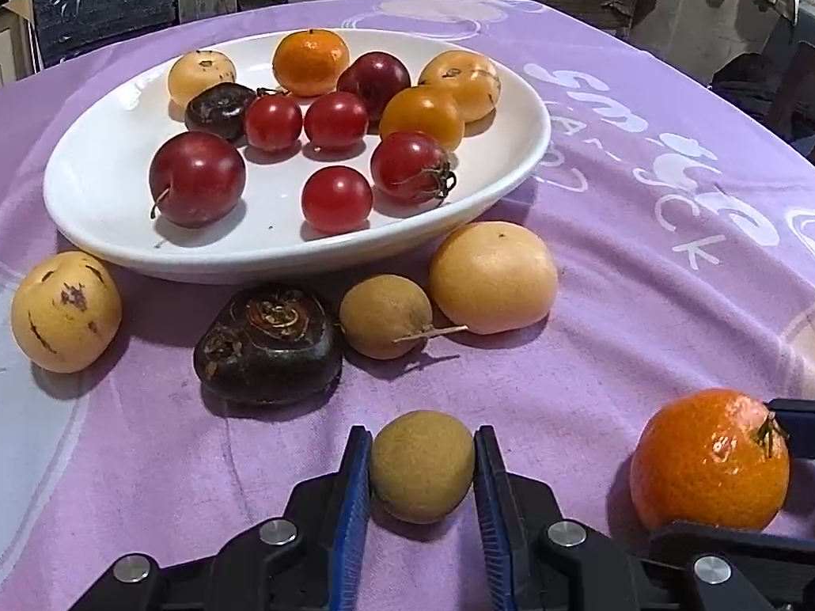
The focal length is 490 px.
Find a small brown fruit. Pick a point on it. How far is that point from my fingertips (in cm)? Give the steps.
Where the fingertips would meet: at (422, 444), depth: about 13.1 cm
Small brown fruit: at (422, 465), depth: about 10.8 cm
Forward = object depth - fingertip depth = 10.8 - 13.1 = -2.3 cm
Right of the fingertips: about 0.0 cm
Down from the fingertips: about -0.1 cm
Total distance = sqrt(forward^2 + right^2 + down^2) = sqrt((-2.3)^2 + 0.0^2 + (-0.1)^2) = 2.3 cm
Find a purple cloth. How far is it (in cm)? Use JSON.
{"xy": [618, 317], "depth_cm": 18.0}
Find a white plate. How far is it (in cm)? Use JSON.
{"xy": [105, 206], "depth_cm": 18.9}
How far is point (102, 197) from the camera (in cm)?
19.2
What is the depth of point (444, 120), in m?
0.20
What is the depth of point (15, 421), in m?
0.13
